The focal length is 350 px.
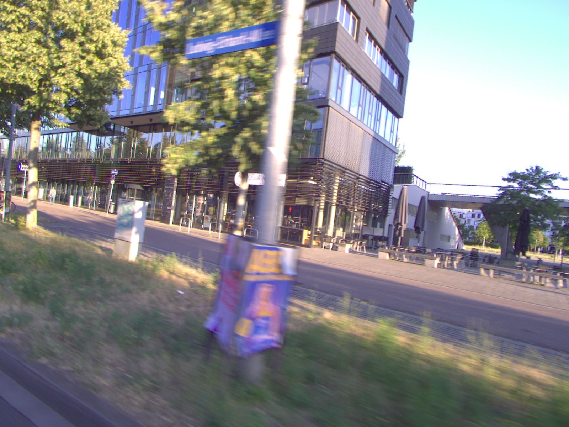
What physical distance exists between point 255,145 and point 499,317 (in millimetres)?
7416

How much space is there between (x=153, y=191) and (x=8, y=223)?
670 inches

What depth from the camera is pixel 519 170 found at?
30554 millimetres

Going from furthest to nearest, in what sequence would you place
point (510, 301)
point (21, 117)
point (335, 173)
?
point (335, 173), point (21, 117), point (510, 301)

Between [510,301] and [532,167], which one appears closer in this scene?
[510,301]

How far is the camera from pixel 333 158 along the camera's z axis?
21230 mm

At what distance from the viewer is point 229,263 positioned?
9.68 feet

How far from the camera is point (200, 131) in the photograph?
570cm

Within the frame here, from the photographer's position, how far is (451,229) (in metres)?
52.6

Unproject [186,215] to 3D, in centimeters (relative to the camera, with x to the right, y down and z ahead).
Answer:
(-748, 14, 2676)

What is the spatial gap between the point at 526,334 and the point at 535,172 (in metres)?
27.7

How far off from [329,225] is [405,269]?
7663mm

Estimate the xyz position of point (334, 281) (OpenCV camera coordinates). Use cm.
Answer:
(154, 201, 1081)

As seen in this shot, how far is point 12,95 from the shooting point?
10.1 metres

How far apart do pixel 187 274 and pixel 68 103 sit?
24.2 ft

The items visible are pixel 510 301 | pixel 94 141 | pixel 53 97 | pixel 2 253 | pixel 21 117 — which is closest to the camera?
pixel 2 253

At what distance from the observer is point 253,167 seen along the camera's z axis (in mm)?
5516

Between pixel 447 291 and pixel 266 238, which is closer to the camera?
pixel 266 238

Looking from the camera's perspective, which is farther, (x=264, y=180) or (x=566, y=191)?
(x=566, y=191)

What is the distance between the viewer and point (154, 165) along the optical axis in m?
29.6

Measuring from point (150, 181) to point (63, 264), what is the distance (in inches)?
966

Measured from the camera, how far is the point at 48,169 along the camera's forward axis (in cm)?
4223

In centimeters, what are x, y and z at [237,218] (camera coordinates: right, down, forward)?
(-80, 8, 594)
